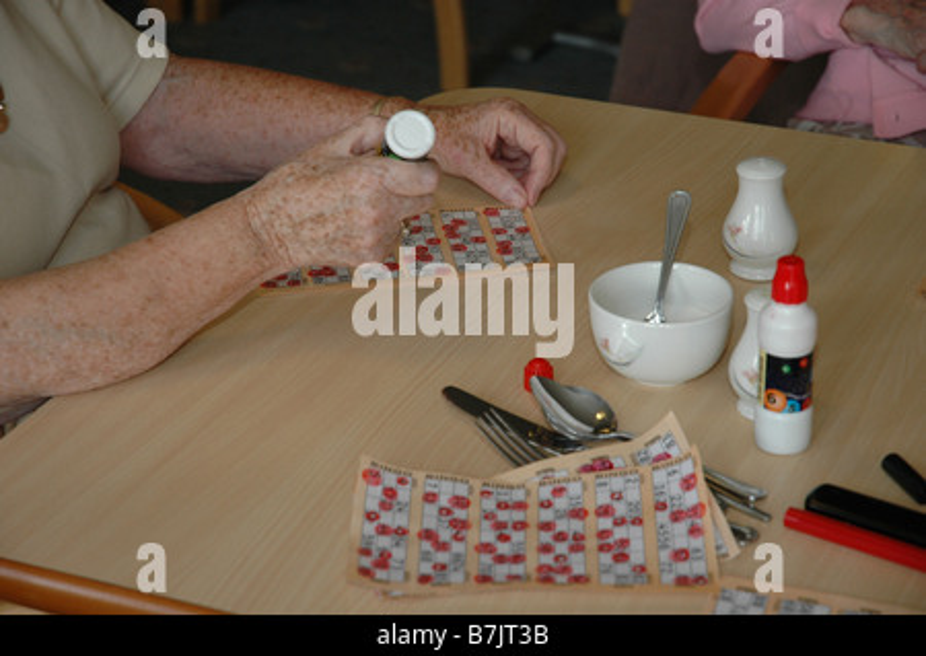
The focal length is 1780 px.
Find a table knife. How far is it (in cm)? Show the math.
Position in the image: (515, 422)
Edges: (443, 391), (583, 449)
Span in pixels = √((583 - 443)² + (449 - 391)²) = 152 px
Actual span ≈ 9.2 cm
Distance from the camera = focal length · actual span / span in pixels = 1780 · 9.2 / 152 = 107.7 cm
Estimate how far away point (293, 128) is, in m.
1.418
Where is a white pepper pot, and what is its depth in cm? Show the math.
Position in the image: (760, 221)
Edges: (756, 280), (764, 157)
Span in pixels = √((764 - 756)² + (280 - 157)²) = 123 px
Actual span ≈ 8.5 cm
Distance from the camera = focal length · actual span / span in pixels = 1780 · 8.5 / 123 = 123.0 cm
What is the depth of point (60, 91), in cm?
131.7
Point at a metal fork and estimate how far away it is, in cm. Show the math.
Position in the image: (540, 453)
Edges: (476, 424), (768, 515)
Span in pixels = √((768 - 476)² + (515 - 424)²) = 306 px
Actual span ≈ 18.5 cm
Distance from the camera = focal length · actual span / span in pixels = 1780 · 18.5 / 306 = 107.6 cm
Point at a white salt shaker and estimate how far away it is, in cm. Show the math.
Position in the image: (748, 356)
Edges: (741, 414), (758, 288)
Span in pixels = √((758 - 741)² + (414 - 288)²) = 127 px
Actual span ≈ 7.7 cm
Distance from the camera = focal length · actual span / span in pixels = 1780 · 7.7 / 127 = 107.9 cm
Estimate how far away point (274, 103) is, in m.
1.420
